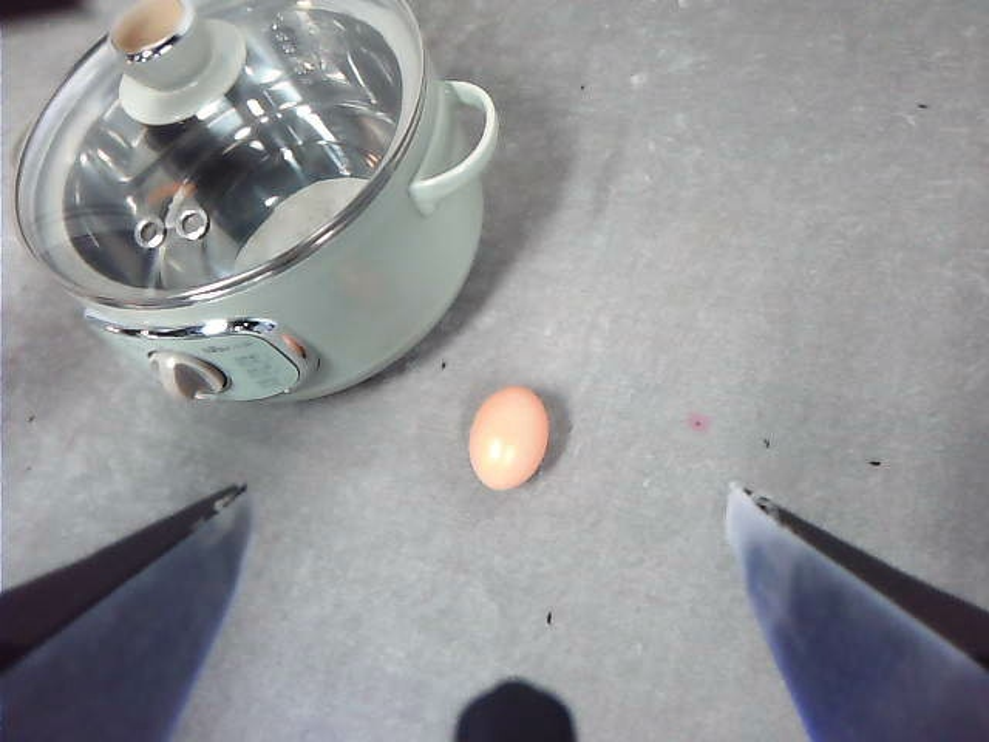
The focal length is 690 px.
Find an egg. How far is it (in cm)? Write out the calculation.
Pixel: (510, 432)
Endpoints: (509, 387), (509, 487)
Apparent span = 487 - 387 = 100 px
True span: about 5.6 cm
Depth = focal length * true span / apparent span = 690 * 5.6 / 100 = 38.6 cm
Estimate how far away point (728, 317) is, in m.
0.411
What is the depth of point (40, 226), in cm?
37.2
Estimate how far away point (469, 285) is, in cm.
46.1
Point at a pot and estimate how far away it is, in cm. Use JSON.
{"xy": [249, 176], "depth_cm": 46.9}
